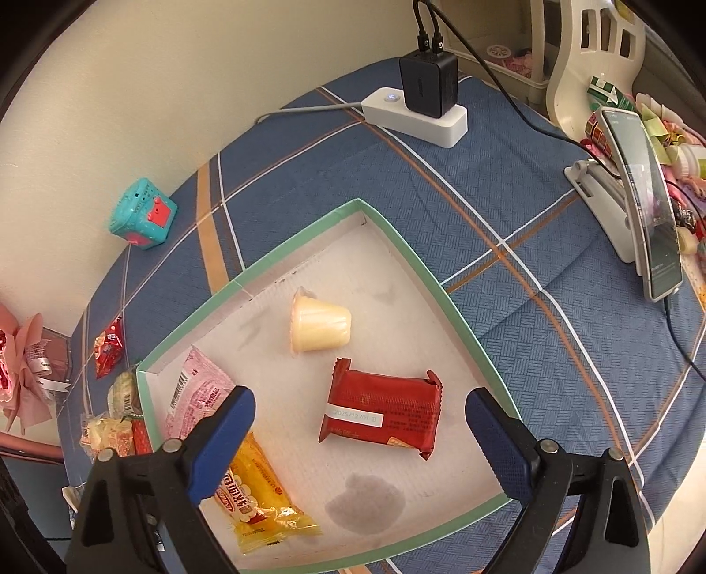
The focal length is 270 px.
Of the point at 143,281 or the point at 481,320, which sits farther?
the point at 143,281

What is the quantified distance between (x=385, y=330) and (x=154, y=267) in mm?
336

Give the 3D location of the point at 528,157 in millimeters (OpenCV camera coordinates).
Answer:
(169, -152, 198)

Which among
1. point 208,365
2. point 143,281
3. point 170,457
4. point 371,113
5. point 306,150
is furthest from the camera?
point 143,281

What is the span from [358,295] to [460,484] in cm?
15.5

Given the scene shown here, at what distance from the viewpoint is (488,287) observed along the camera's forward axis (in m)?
0.178

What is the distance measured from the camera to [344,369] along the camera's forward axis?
16.6 centimetres

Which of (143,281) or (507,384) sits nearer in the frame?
(507,384)

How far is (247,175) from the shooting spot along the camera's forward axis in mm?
287

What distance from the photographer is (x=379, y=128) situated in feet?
0.844

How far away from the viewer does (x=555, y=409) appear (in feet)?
0.458

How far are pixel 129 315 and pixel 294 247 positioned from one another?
0.983ft

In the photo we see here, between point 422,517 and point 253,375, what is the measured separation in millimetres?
171

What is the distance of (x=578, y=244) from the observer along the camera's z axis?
165 millimetres

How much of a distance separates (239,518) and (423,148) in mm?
351

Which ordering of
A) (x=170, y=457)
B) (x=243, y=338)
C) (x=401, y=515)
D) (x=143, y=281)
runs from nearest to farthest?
1. (x=170, y=457)
2. (x=401, y=515)
3. (x=243, y=338)
4. (x=143, y=281)

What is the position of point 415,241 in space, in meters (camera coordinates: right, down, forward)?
(0.045, -0.055, 0.205)

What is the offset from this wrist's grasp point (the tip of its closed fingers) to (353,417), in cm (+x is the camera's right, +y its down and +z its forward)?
(-0.4, 2.6, 2.2)

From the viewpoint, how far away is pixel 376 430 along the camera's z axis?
5.76 inches

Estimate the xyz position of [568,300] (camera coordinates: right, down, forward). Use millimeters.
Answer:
(156, -8, 156)

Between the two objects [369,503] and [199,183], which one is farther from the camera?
[199,183]

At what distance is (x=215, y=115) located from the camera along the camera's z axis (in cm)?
29.7

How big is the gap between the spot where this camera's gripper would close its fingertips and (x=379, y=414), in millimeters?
32

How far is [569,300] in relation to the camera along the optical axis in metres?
0.156

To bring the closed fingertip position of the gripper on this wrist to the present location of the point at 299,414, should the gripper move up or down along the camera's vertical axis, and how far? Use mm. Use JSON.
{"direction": "down", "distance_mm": 40}

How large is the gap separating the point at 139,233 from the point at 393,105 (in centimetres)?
36.8

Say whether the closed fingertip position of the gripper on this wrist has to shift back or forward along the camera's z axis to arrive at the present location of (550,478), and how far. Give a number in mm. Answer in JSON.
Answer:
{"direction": "back", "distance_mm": 81}
